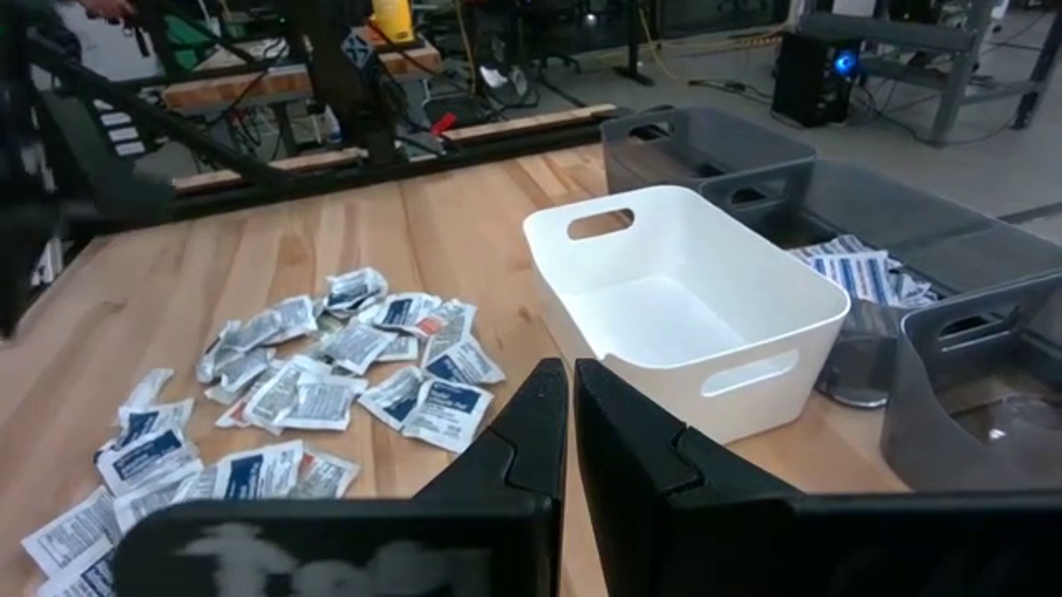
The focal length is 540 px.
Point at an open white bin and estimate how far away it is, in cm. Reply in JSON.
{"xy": [681, 307], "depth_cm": 42.1}
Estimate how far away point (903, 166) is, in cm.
259.4
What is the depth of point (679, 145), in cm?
64.8
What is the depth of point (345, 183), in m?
0.717
